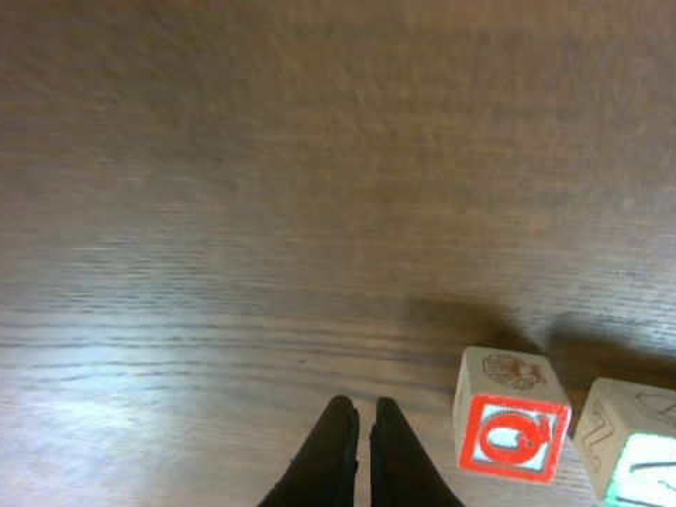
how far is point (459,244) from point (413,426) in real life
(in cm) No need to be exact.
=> Estimated: 8 cm.
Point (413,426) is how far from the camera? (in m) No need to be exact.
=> Roughly 0.18 m from the viewpoint.
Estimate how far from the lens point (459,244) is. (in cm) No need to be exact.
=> Approximately 16 cm.
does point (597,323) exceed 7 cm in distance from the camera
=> yes
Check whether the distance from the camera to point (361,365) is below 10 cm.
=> no
